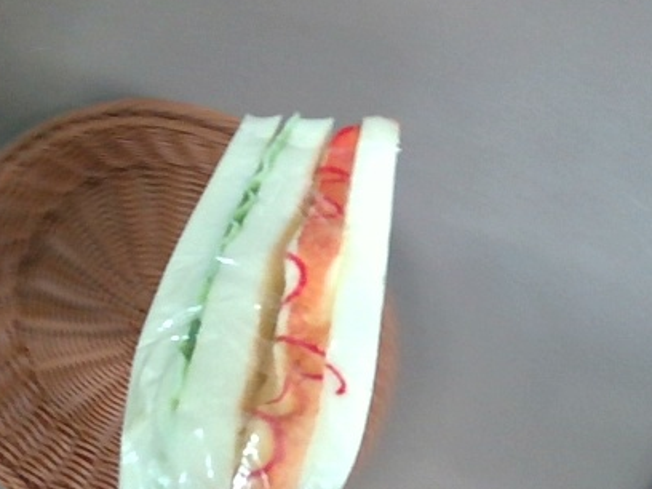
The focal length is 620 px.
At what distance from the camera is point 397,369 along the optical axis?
434mm

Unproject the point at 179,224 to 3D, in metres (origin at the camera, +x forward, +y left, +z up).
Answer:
(0.407, 0.096, 0.013)

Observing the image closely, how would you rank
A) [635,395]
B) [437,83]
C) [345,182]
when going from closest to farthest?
[345,182] → [437,83] → [635,395]

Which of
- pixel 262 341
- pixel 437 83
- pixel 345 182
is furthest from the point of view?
pixel 437 83

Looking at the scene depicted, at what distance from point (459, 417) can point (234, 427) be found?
35.5cm

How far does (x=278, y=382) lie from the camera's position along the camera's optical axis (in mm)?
119

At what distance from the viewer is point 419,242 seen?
419 millimetres

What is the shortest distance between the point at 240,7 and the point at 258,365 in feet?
1.092

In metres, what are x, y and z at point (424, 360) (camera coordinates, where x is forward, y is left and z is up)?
(0.432, -0.069, -0.082)

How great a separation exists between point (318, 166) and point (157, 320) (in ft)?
0.170

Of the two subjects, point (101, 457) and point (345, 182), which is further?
point (101, 457)

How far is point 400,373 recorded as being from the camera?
0.434 m

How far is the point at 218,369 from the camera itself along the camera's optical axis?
118 millimetres

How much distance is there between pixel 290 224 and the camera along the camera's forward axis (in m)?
0.136

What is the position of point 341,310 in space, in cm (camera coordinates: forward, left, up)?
(12.8, -0.3, -1.4)

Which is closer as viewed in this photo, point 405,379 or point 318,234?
point 318,234

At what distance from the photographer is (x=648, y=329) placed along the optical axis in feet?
1.384

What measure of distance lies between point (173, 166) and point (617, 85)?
0.942ft

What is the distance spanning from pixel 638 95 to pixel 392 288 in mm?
198

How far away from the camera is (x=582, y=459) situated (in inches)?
17.25

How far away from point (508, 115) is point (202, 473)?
0.350m

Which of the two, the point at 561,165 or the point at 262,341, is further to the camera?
the point at 561,165

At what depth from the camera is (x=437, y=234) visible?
1.371ft
